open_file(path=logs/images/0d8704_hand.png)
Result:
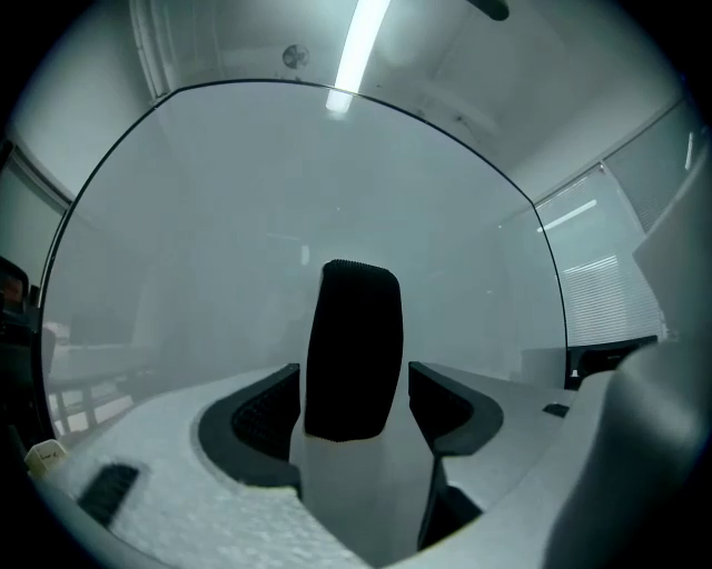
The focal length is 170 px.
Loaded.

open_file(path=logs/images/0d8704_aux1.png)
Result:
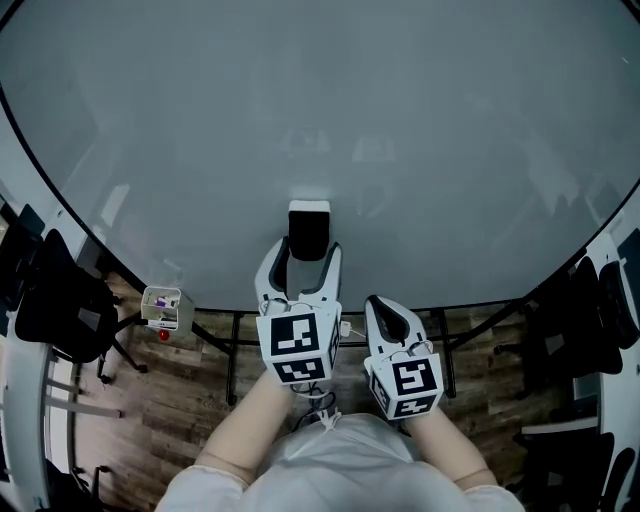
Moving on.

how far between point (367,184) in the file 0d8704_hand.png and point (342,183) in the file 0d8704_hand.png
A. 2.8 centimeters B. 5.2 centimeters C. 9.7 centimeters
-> A
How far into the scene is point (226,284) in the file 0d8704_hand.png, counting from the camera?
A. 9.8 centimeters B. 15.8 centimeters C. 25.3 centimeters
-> A
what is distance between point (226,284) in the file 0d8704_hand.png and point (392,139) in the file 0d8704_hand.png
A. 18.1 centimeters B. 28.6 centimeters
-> B
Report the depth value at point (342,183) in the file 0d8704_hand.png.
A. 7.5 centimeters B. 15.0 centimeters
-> B
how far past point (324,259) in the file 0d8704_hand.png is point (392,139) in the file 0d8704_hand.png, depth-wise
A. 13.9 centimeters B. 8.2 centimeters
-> B
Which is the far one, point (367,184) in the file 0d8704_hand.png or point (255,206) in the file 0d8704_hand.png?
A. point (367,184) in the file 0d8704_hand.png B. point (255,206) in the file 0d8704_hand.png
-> A
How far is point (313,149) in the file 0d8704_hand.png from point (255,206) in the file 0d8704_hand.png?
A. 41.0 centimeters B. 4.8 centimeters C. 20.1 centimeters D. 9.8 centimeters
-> D
